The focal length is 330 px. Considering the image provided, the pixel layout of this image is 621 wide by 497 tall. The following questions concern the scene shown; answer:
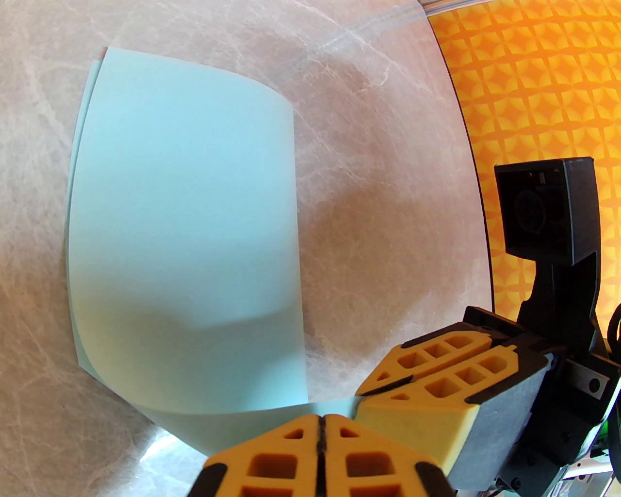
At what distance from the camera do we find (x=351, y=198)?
7.39 inches

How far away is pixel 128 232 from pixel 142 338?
0.112 feet

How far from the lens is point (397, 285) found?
0.225 m

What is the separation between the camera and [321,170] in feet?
0.554

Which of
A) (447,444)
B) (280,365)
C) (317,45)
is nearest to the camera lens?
(447,444)

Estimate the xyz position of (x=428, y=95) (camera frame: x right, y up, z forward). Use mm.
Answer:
(141, 198, 336)

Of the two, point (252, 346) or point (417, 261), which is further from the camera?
point (417, 261)

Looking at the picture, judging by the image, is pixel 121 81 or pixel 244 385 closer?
pixel 121 81

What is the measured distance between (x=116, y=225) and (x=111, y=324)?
0.101ft

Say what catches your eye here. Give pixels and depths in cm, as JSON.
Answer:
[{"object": "sheet", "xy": [184, 219], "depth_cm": 10.8}]

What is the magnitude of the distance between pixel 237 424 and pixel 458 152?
44.0 centimetres

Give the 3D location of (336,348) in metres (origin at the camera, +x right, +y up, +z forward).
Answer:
(0.014, -0.047, 0.168)

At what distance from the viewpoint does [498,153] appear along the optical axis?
1.679 ft

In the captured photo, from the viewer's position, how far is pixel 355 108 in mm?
201

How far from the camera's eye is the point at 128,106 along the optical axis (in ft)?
0.294

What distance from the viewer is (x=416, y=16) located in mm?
389

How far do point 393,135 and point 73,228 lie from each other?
234 mm

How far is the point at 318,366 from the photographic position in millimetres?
157
